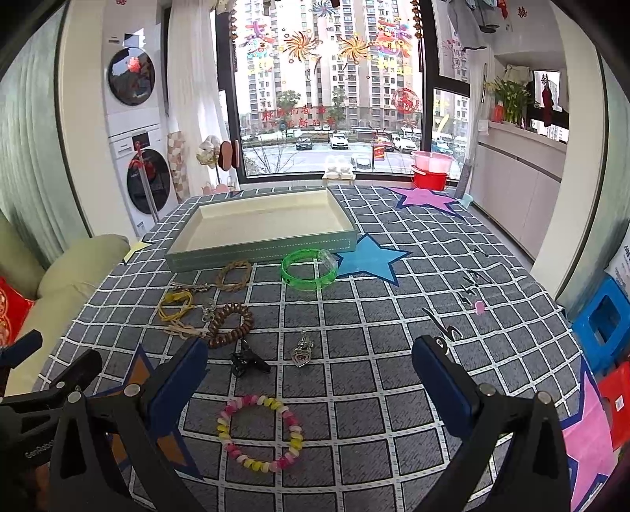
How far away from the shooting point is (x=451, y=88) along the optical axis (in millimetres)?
1415

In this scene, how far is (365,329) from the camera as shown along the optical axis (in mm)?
238

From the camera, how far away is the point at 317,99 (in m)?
1.716

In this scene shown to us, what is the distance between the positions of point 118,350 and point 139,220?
1525 millimetres

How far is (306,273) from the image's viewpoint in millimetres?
319

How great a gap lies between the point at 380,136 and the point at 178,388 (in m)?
2.290

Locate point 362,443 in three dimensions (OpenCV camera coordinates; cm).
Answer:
(4.1, 13.2, 14.5)

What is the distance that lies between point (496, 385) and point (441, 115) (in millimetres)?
2338

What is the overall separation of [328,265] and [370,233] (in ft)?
0.411

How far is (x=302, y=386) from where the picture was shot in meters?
0.190

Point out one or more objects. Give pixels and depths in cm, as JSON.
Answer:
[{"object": "worktop", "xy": [354, 315], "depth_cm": 25.3}, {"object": "shallow green-sided tray", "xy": [260, 248], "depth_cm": 33.0}]

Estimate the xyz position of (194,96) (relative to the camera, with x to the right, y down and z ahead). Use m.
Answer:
(-0.976, -1.479, 1.513)

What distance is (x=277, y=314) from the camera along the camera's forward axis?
0.262 m

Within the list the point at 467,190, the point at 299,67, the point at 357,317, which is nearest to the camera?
the point at 357,317

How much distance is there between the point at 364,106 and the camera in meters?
1.721

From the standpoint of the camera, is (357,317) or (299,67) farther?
(299,67)

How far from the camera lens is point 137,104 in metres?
1.069

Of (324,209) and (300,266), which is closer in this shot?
(300,266)
